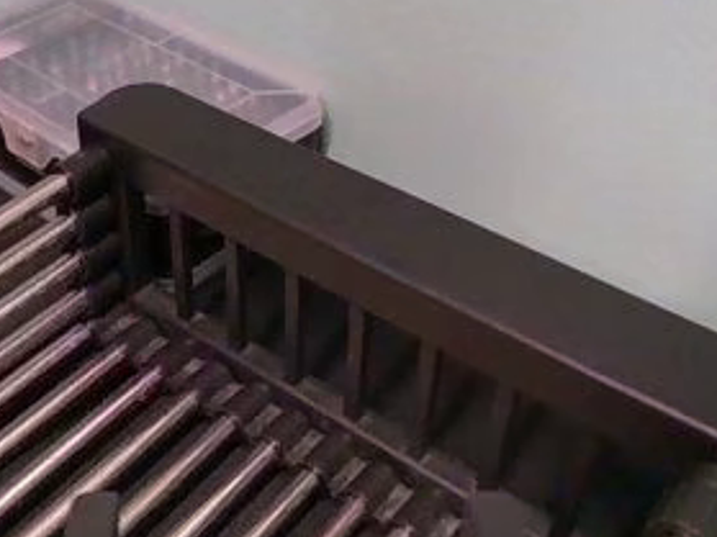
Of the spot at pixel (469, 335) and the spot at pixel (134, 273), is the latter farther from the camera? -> Yes.
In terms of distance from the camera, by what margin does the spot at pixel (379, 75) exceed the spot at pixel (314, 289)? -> 60mm.
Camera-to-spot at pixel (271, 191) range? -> 280mm.
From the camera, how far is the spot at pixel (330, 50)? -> 382mm.
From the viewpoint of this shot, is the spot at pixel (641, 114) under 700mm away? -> Yes.
